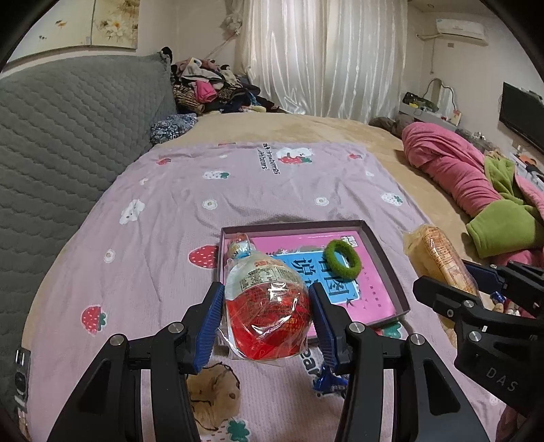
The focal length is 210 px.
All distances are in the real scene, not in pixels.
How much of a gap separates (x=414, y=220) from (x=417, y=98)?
3237 mm

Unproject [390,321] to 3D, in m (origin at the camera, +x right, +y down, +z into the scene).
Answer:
(0.207, 0.155, 0.290)

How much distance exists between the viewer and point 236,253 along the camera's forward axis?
354 mm

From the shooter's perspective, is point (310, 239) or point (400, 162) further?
point (400, 162)

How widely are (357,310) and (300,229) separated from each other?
0.209 m

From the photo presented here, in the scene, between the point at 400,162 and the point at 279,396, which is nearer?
the point at 279,396

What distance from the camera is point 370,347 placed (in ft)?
0.208

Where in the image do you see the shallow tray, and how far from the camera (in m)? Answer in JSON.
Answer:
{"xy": [388, 268], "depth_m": 0.362}

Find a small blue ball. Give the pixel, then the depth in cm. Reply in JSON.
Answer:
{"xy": [238, 248], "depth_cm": 35.7}

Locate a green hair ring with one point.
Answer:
[341,258]

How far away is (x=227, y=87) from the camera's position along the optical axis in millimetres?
1550

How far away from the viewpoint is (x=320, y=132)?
3.625ft

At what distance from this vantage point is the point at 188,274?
0.370m

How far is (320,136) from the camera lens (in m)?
1.028

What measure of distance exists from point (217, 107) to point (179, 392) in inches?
74.65

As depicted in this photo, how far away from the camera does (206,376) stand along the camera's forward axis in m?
0.217

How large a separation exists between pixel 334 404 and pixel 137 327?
0.324 metres

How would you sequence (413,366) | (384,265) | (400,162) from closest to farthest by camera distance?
1. (413,366)
2. (384,265)
3. (400,162)

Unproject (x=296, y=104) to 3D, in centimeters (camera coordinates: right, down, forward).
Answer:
(34.8, -157.2, 226.0)

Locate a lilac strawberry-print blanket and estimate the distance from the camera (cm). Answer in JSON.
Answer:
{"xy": [169, 217], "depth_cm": 47.6}

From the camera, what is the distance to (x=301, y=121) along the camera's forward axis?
1265mm
